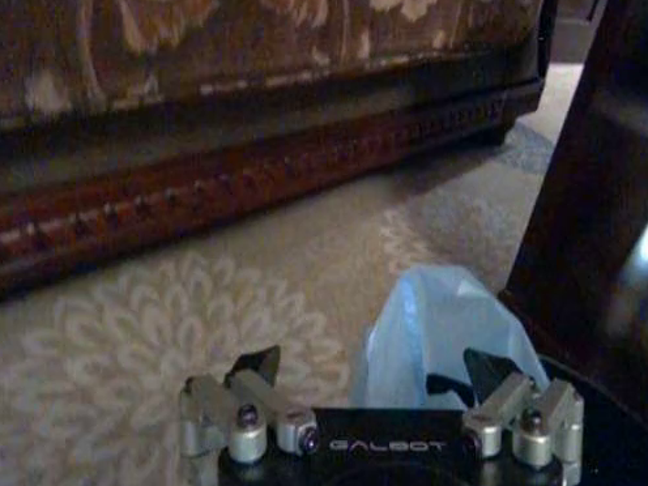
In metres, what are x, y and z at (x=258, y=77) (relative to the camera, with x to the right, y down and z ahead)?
(-0.081, -0.156, 0.534)

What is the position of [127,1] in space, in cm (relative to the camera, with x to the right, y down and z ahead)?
(-18.8, -17.5, 41.5)

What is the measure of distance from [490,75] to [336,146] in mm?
544

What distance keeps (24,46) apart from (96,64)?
5.5 centimetres

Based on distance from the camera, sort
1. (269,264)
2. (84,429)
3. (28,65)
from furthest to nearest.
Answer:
(269,264) > (84,429) > (28,65)

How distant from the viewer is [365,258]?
2.684 ft

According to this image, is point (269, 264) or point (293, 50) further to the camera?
point (269, 264)

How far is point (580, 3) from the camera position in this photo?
7.087 ft

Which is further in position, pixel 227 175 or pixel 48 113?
pixel 227 175

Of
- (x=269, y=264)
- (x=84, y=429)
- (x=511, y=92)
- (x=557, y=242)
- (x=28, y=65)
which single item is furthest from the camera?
(x=511, y=92)

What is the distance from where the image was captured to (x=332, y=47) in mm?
582

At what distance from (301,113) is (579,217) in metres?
0.450

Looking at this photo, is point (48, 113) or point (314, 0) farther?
point (314, 0)

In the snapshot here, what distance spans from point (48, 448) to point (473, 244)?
77.6cm

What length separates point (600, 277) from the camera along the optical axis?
0.577 metres

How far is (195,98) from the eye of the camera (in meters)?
0.505

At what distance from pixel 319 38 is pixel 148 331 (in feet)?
1.274

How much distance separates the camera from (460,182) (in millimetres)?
1094

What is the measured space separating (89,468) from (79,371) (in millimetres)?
113

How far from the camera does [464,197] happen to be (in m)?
1.050

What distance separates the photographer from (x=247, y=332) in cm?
65.2

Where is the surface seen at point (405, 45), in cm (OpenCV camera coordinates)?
(13.3, -24.1, 67.2)

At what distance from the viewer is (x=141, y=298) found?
2.171ft
